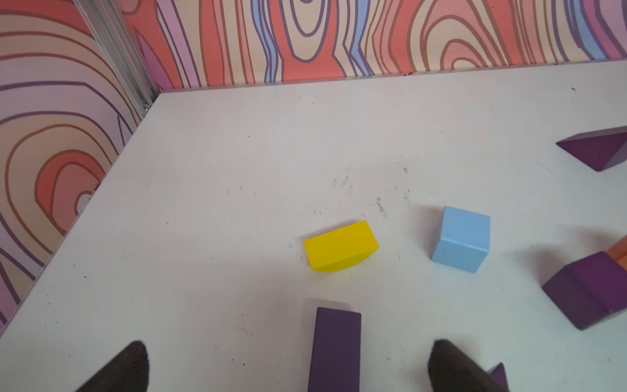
Euclidean the flat purple cuboid @ (333, 367)–the surface at (262, 229): 5 in
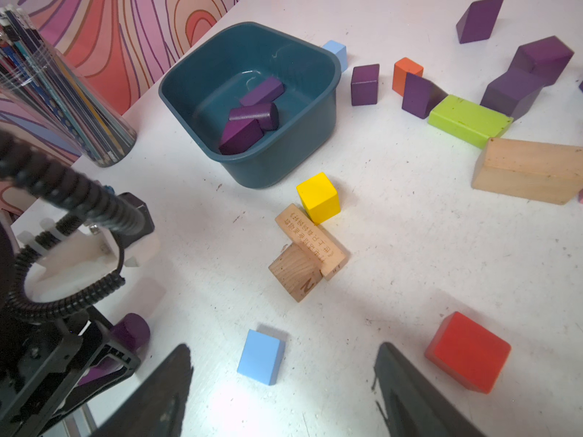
Euclidean the teal storage bin @ (323, 95)–the light blue block @ (261, 357): 9 in
